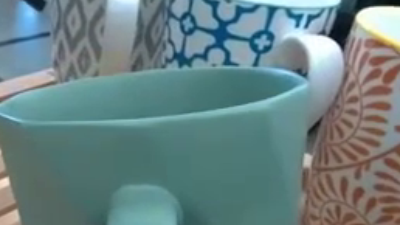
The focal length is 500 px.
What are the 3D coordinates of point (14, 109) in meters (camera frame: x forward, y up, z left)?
(0.137, 0.001, 0.052)

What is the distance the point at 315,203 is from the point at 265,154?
16.3 centimetres

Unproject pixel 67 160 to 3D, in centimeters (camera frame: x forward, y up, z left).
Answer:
(9.8, -1.0, 2.7)

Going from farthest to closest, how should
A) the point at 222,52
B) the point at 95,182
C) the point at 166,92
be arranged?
the point at 222,52 → the point at 166,92 → the point at 95,182

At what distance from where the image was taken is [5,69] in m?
2.650

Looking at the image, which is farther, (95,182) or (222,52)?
(222,52)

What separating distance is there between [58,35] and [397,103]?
196 mm

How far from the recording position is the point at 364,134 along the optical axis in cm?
22.7

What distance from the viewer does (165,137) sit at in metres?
0.096

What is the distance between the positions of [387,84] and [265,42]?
0.057m

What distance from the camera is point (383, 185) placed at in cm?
22.8

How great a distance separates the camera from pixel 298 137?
116 mm

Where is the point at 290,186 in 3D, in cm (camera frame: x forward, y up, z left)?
(11.7, -1.7, -2.0)

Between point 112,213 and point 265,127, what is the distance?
0.115 ft

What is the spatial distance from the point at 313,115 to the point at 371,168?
3.3 centimetres

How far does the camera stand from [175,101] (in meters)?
0.166

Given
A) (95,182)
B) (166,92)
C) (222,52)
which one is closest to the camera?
(95,182)

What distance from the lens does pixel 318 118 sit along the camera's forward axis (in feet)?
0.807

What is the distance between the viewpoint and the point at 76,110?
6.18 inches

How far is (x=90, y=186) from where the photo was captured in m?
0.100
